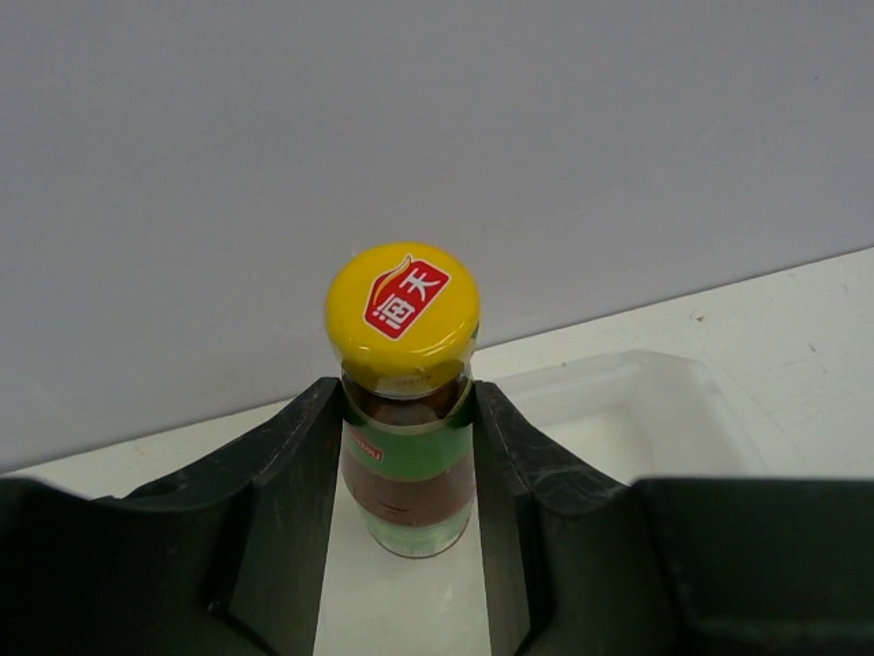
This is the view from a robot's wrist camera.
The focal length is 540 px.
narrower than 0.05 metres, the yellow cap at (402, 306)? Yes
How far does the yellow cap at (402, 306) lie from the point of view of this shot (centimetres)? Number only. 11.5
